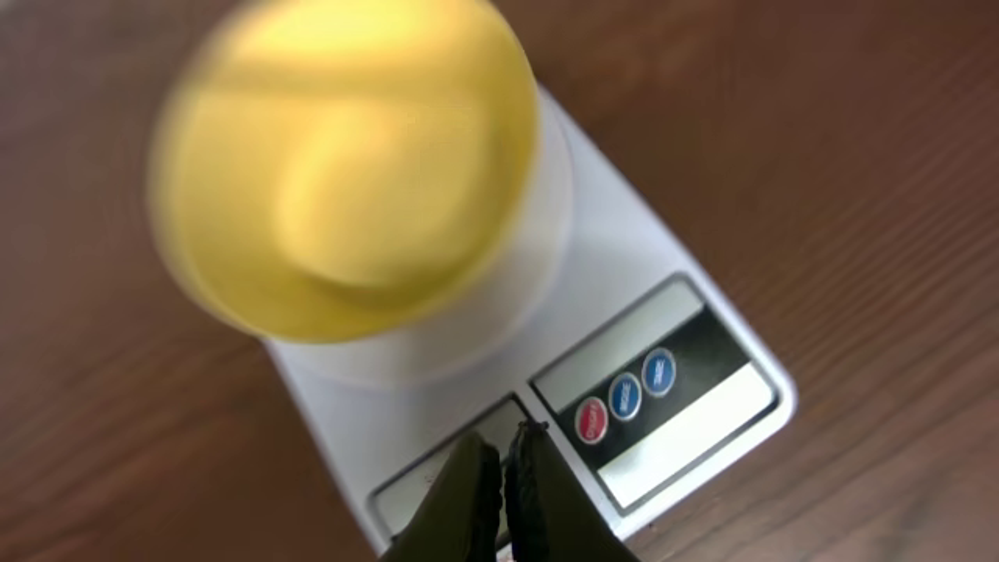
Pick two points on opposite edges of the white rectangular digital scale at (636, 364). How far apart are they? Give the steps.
Real size: about 15.2 cm
Edge pixels: (361, 524), (679, 245)
Size in pixels = sqrt((679 - 361)^2 + (524 - 245)^2) = 423 px
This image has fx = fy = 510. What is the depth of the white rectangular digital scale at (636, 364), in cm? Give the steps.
Depth = focal length * real size / size in pixels = 510 * 15.2 / 423 = 18.3 cm
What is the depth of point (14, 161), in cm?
29.1
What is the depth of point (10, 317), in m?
0.263
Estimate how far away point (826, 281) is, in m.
0.190
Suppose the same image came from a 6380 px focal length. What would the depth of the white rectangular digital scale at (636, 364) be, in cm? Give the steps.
Depth = focal length * real size / size in pixels = 6380 * 15.2 / 423 = 229.3 cm
